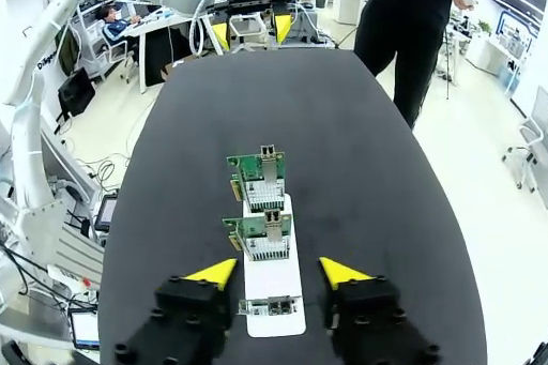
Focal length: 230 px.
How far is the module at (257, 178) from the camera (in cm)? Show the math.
Actual span: about 6.9 cm
Edges: (230, 181), (283, 176)
Span in pixels = sqrt((283 - 230)^2 + (181 - 176)^2) = 53 px
Depth = focal length * actual span / span in pixels = 230 * 6.9 / 53 = 29.9 cm
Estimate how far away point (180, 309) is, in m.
0.07
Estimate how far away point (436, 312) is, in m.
0.25
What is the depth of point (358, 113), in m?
0.51
